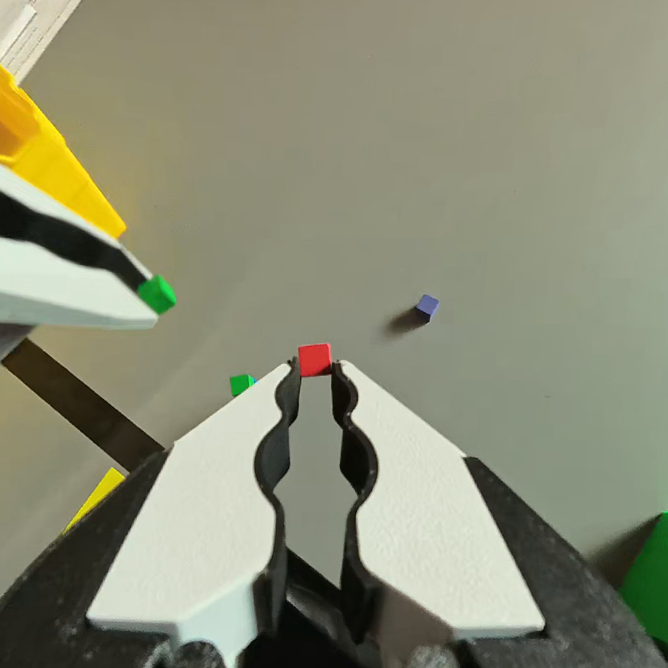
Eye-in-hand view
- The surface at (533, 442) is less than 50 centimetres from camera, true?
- Yes
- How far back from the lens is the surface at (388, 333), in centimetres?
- 28.1 centimetres from the camera.
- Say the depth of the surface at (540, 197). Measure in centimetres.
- I'd estimate 30.1 centimetres.
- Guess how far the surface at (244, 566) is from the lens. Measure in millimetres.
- I'd estimate 66 millimetres.
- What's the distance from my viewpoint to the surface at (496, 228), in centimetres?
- Around 29.7 centimetres.
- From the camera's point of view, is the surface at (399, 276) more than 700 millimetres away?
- No
